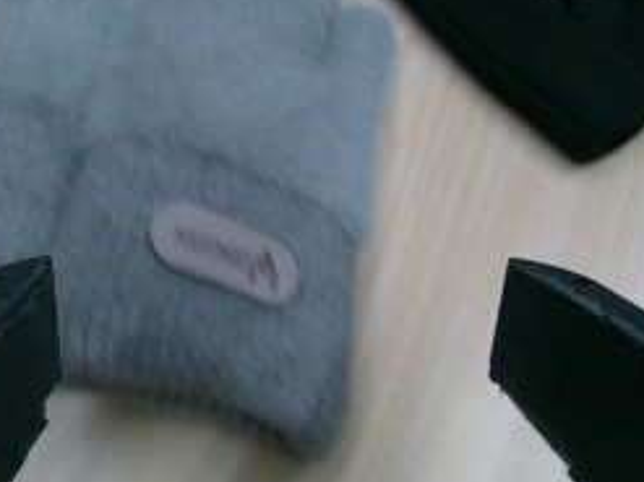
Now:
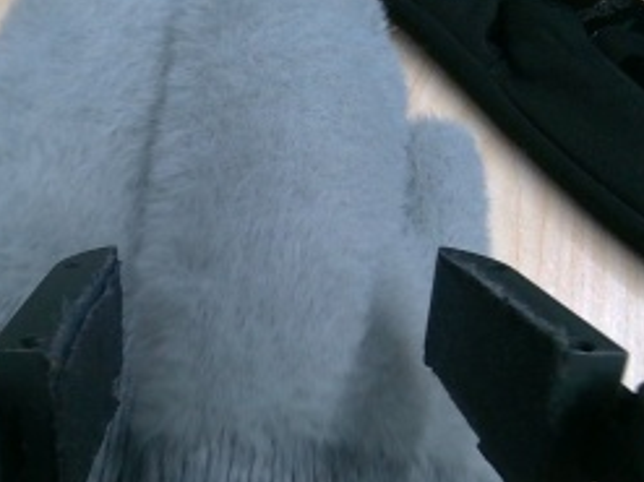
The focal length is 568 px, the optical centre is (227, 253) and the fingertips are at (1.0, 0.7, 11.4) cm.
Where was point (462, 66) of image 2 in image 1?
out of view
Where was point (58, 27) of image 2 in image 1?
out of view
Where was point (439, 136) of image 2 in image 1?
[357, 14]
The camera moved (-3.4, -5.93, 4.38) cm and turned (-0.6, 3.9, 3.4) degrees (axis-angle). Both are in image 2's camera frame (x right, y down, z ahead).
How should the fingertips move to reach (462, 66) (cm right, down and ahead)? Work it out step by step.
Same point in image 1: out of view, so can't triangulate
Depth by eye: about 19.9 cm
Right of the camera = (x - centre x) * depth / focal length = (462 - 227) * 19.9 / 568 = 8.2 cm
Down from the camera = (y - centre y) * depth / focal length = (66 - 253) * 19.9 / 568 = -6.6 cm
From the fingertips = (right, down, depth) - fingertips = (8.2, -6.6, 19.9) - (1.0, 0.7, 11.4) = (7.2, -7.3, 8.5) cm
If I closed now, would that point be between the fingertips? no
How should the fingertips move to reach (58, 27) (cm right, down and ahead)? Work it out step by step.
Same point in image 1: out of view, so can't triangulate
Depth by eye: about 17.2 cm
Right of the camera = (x - centre x) * depth / focal length = (58 - 227) * 17.2 / 568 = -5.1 cm
Down from the camera = (y - centre y) * depth / focal length = (27 - 253) * 17.2 / 568 = -6.8 cm
From the fingertips = (right, down, depth) - fingertips = (-5.1, -6.8, 17.2) - (1.0, 0.7, 11.4) = (-6.1, -7.5, 5.8) cm
If I closed now, would that point be between the fingertips? no
